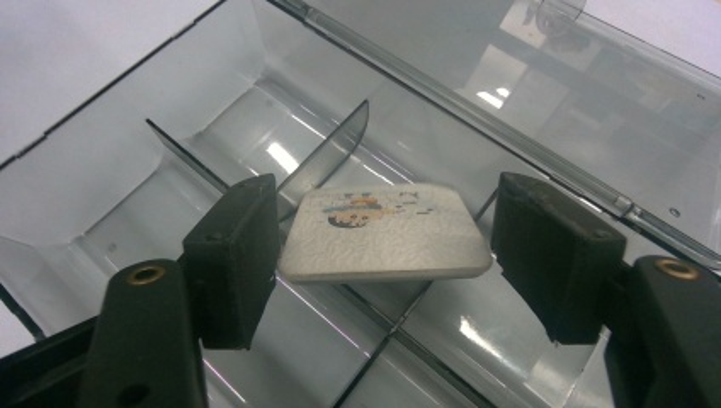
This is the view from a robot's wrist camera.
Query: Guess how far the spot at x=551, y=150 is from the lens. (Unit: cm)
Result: The spot at x=551, y=150 sits about 16.3 centimetres away.
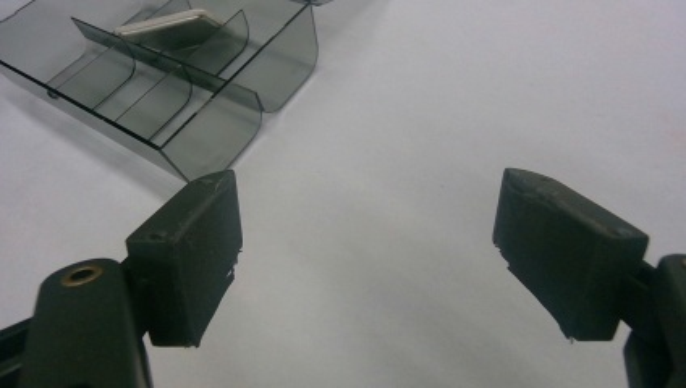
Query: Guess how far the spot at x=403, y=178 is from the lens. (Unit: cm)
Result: The spot at x=403, y=178 sits about 18.9 centimetres away.
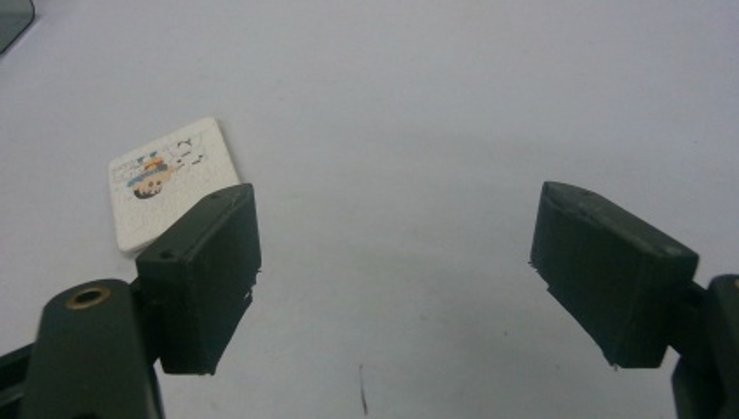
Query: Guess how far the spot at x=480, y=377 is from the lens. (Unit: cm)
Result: The spot at x=480, y=377 sits about 12.2 centimetres away.
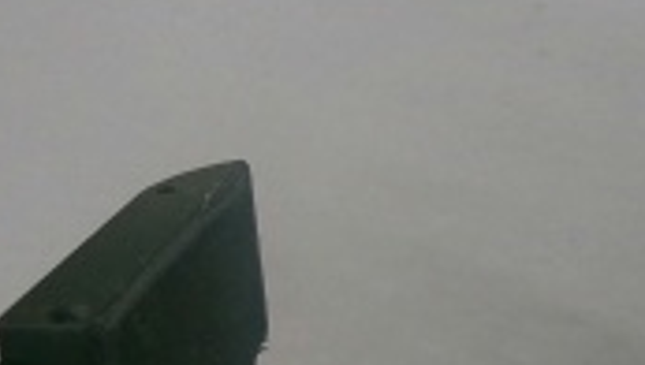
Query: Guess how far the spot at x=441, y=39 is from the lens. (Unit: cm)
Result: The spot at x=441, y=39 sits about 18.6 centimetres away.
